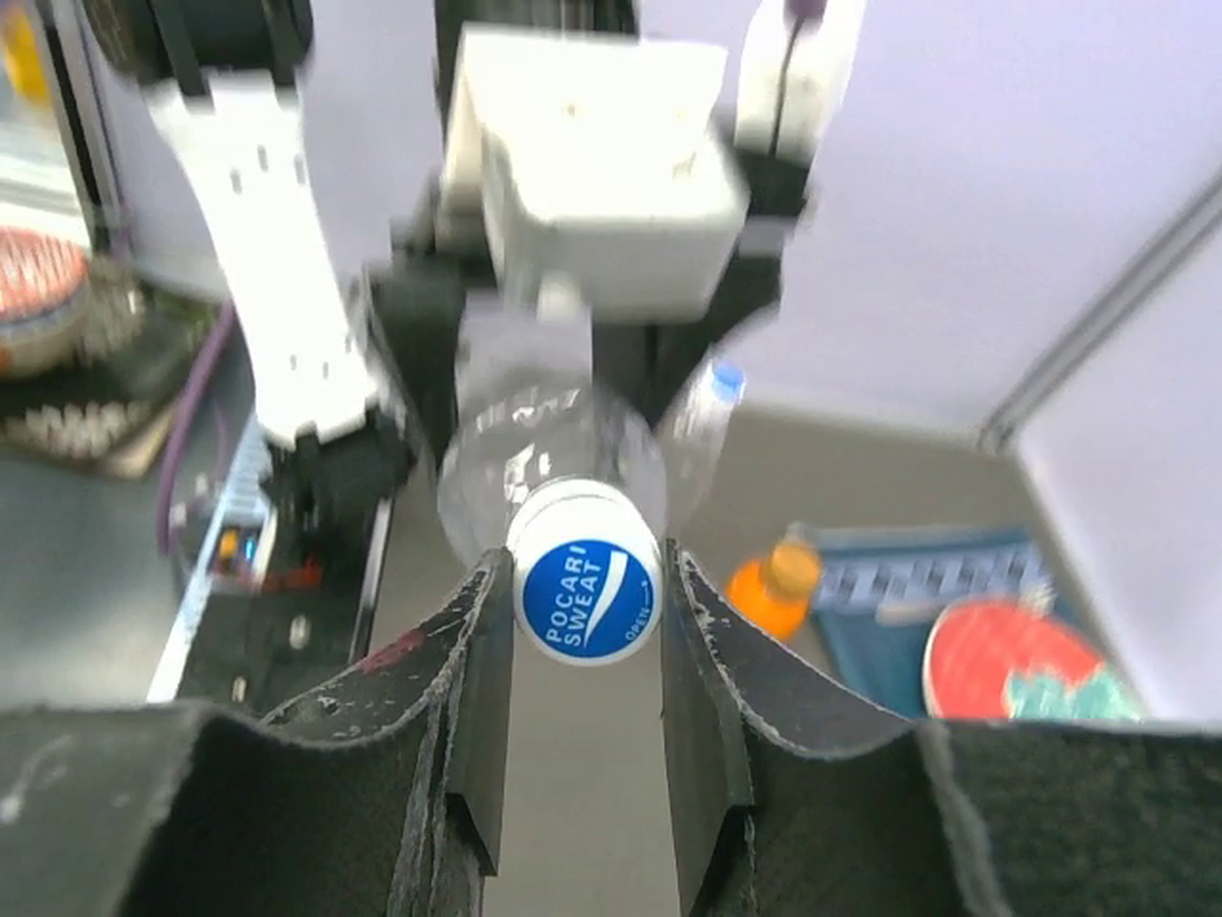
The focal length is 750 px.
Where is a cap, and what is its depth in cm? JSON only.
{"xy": [587, 558], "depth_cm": 13.1}
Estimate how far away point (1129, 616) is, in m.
0.766
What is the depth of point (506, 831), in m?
0.063
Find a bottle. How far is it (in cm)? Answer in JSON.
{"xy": [770, 591], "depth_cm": 54.5}
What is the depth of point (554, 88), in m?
0.130
